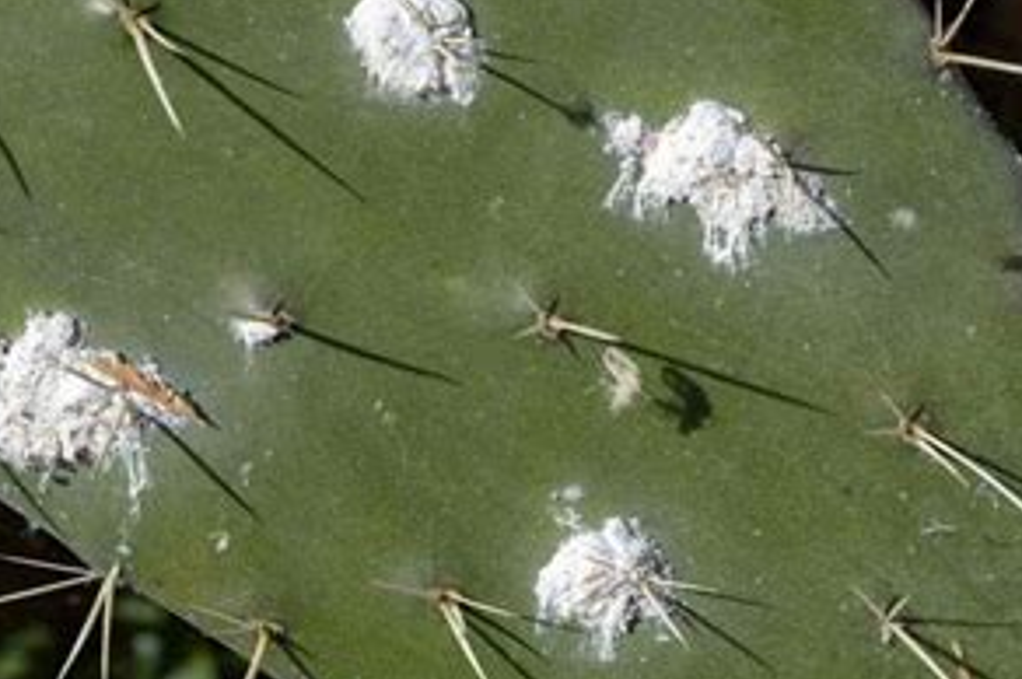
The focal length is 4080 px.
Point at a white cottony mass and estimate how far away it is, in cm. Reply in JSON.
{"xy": [715, 180], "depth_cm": 42.1}
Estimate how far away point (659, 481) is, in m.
0.430
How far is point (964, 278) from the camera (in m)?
0.424
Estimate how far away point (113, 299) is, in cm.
42.9
